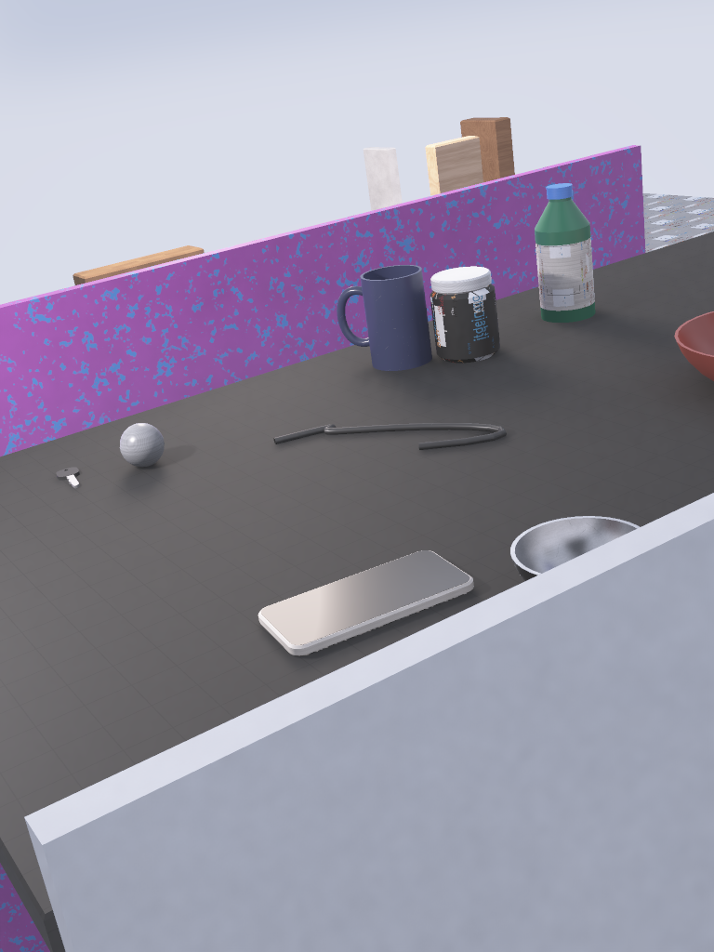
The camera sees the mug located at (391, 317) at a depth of 1.27 metres.
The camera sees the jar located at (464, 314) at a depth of 1.26 metres.
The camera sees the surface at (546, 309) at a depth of 1.39 metres.
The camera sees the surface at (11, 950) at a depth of 1.61 metres.
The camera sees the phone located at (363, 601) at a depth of 0.79 metres.
